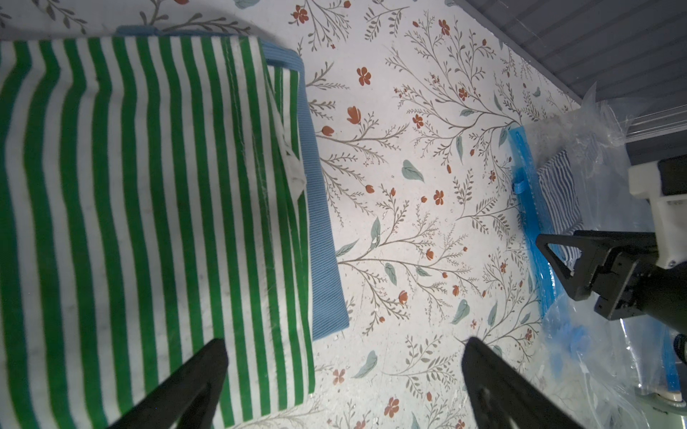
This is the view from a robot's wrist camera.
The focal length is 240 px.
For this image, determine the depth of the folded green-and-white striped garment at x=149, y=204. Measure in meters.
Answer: From where the picture was taken, the folded green-and-white striped garment at x=149, y=204 is about 0.108 m away.
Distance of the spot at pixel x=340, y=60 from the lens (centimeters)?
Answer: The distance between the lens and the spot at pixel x=340, y=60 is 21.7 cm.
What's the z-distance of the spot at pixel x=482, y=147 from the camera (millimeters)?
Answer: Along the camera's viewing axis, the spot at pixel x=482, y=147 is 310 mm out.
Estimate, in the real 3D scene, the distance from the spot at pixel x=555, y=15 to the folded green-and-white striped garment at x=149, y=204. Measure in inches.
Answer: Measured point to point, the spot at pixel x=555, y=15 and the folded green-and-white striped garment at x=149, y=204 are 21.2 in apart.
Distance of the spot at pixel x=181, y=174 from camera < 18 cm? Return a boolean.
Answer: true
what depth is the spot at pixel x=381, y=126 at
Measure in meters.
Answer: From the lens, the spot at pixel x=381, y=126 is about 0.235 m away.
